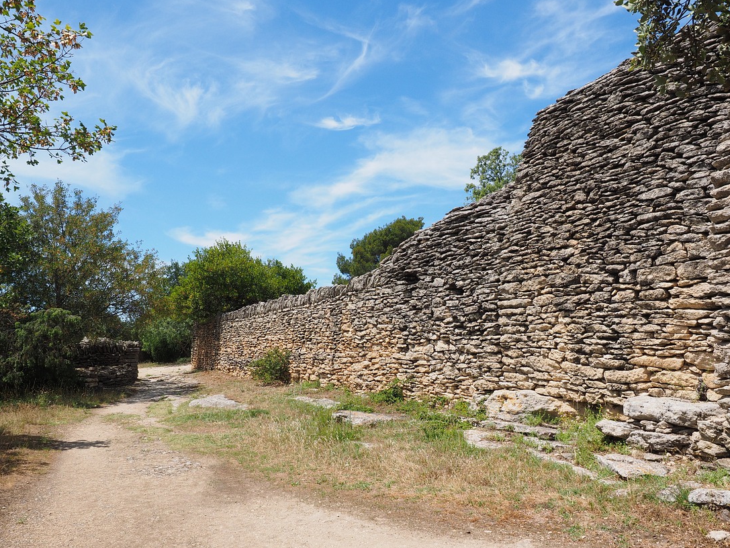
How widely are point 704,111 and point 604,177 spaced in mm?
1615

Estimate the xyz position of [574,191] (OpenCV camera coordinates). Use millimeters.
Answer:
(3750, -1475, 8237)

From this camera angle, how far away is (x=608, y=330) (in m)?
7.49

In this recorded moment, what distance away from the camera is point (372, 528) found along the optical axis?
16.1 feet

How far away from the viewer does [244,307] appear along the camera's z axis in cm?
2287

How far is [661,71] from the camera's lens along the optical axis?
6.68m

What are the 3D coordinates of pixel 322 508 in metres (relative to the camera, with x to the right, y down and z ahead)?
(-0.49, 2.70, 5.54)

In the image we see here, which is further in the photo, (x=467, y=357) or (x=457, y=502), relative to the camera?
(x=467, y=357)

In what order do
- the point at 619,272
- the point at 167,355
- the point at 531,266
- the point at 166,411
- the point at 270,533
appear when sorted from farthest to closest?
the point at 167,355
the point at 166,411
the point at 531,266
the point at 619,272
the point at 270,533

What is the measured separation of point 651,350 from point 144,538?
22.6 feet

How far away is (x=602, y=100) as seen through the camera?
26.0 ft

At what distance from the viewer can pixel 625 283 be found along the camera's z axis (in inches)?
287

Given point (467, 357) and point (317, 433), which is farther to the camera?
point (467, 357)

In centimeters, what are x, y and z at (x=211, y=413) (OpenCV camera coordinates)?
(-391, 354, 1216)

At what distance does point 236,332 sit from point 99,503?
1769 centimetres

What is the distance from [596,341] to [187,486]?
6.54 metres

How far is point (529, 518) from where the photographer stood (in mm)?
4825

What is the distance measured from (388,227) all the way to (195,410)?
2854cm

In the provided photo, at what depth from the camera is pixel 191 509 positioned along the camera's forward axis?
5.66m

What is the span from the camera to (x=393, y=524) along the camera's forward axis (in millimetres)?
4973

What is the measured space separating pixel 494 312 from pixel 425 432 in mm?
3074

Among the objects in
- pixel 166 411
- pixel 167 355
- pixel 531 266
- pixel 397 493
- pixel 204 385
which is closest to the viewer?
pixel 397 493

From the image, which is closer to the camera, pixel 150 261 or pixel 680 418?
pixel 680 418
